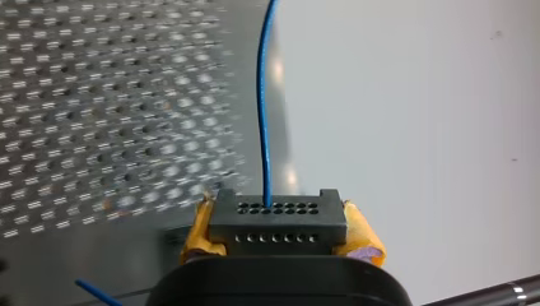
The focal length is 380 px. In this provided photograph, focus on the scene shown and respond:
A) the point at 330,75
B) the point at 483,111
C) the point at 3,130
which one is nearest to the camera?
the point at 3,130

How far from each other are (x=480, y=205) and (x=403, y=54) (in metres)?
0.19

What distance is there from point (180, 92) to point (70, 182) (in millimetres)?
121

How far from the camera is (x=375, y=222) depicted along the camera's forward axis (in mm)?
400

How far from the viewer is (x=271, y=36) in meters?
0.37

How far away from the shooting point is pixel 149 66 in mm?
342

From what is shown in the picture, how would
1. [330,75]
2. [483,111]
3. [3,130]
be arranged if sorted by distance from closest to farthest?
[3,130]
[330,75]
[483,111]

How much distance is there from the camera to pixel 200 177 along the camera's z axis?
348 mm

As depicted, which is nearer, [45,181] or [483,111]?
[45,181]

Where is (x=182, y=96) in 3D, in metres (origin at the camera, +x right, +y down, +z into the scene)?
(-0.080, -0.061, 0.347)

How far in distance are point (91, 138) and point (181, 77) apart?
0.09 metres

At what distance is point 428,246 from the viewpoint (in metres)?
0.41

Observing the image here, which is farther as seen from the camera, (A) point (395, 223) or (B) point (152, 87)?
(A) point (395, 223)

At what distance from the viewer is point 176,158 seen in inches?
13.57

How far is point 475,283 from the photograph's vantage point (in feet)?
1.42

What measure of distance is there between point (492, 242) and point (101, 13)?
46.4 centimetres

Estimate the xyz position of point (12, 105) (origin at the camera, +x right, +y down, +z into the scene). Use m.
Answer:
(-0.215, -0.049, 0.319)

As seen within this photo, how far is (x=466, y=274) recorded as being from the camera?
42.8cm

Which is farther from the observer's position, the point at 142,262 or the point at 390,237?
the point at 390,237

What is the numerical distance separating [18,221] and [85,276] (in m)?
0.07

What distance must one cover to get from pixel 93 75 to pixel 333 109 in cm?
22.5

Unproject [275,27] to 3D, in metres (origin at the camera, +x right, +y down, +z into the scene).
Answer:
(0.004, -0.132, 0.373)

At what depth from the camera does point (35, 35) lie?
32.4 centimetres
